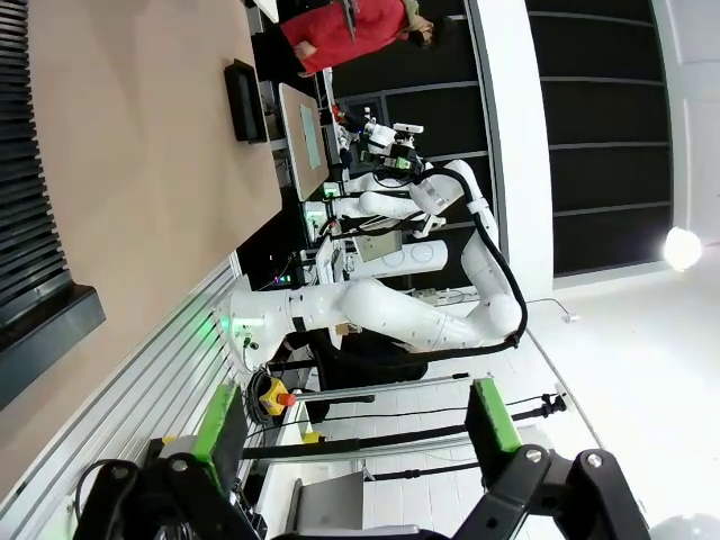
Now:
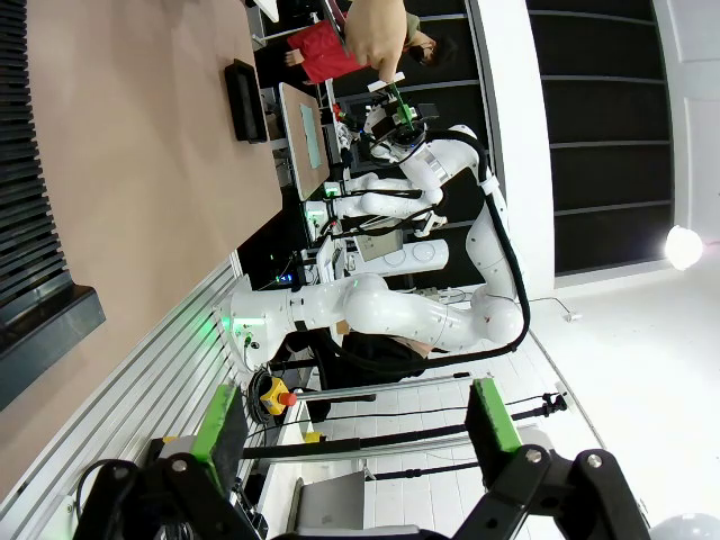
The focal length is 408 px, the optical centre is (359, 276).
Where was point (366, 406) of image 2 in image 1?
[364, 407]
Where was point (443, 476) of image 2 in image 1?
[442, 476]
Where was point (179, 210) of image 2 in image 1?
[179, 211]
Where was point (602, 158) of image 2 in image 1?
[601, 159]
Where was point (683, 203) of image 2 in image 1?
[682, 204]
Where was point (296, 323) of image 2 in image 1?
[295, 321]
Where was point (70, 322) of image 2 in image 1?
[70, 321]
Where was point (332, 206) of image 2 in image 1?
[331, 206]
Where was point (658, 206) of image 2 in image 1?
[657, 207]
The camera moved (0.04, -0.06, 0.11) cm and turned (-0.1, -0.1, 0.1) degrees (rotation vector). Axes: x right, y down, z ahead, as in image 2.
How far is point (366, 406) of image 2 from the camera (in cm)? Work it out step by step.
Same point in image 1: (364, 407)
Lens distortion: small
Corrected for the turn = (364, 407) rotated by (0.1, 0.1, -0.1) degrees = (365, 406)
Disparity in x = 365 - 366 = -1 px, too small to triangulate
Estimated depth ≈ 351.5 cm
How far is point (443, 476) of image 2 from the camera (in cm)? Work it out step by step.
Same point in image 1: (442, 476)
Lens distortion: too large to triangulate
Estimated depth ≈ 252.1 cm
